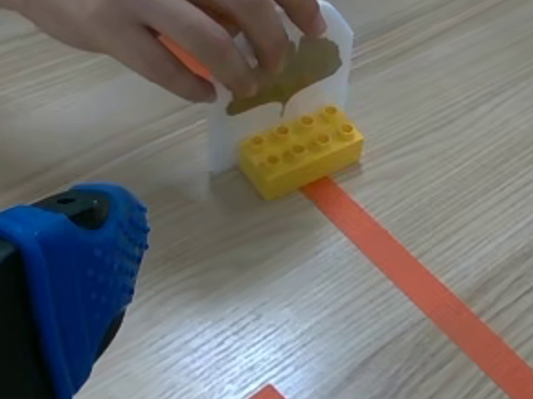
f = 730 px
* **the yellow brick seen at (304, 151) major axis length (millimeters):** 67
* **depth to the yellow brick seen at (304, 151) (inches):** 15.4
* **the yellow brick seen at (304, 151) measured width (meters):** 0.035
